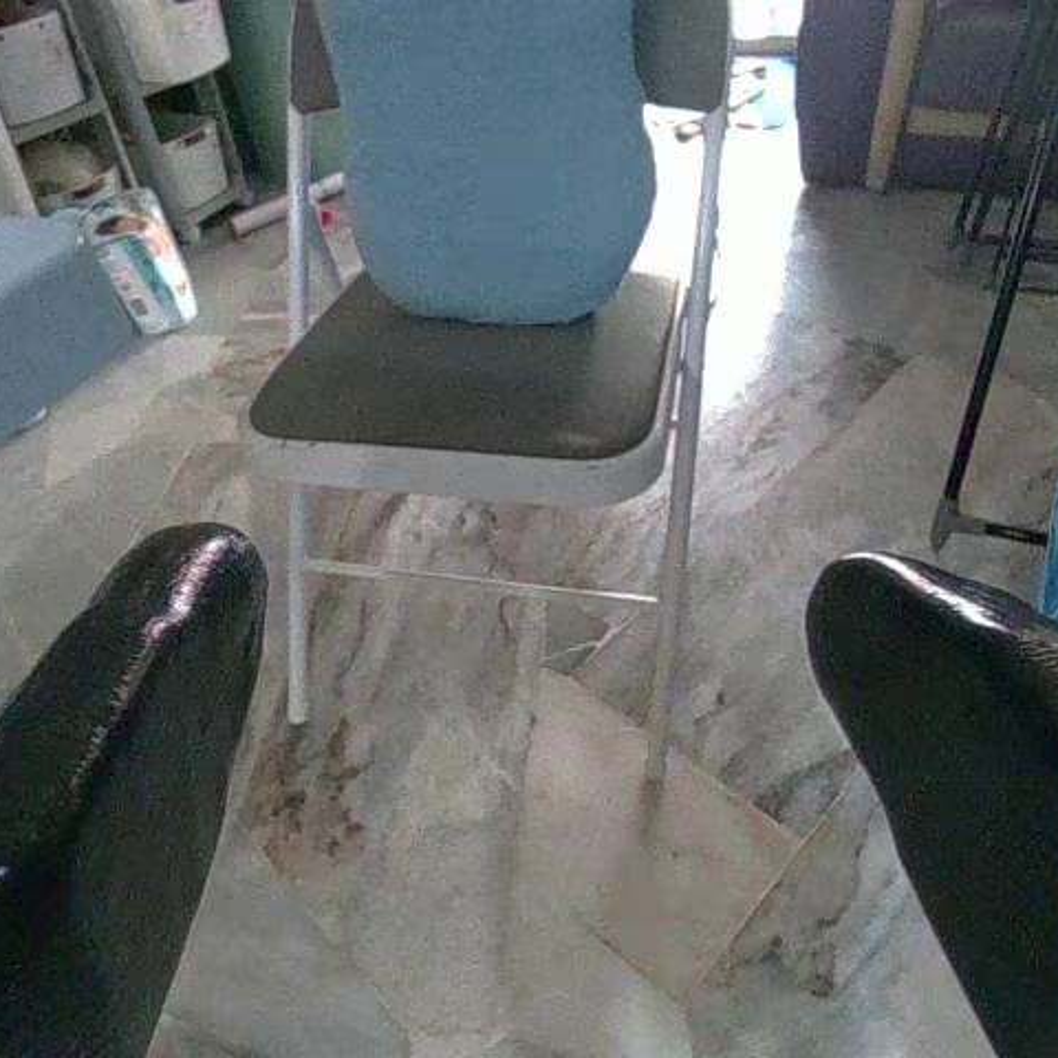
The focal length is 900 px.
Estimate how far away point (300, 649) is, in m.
1.00
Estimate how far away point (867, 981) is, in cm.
78.3
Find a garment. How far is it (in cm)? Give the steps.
Position in the image: (503, 181)
Endpoints: (349, 162), (651, 162)
Size in the image = 651 - 349 = 302 px
Physical size ≈ 27.3 cm
Distance from the camera = focal length * physical size / size in the image = 900 * 27.3 / 302 = 81.4 cm
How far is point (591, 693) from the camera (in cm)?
102.5
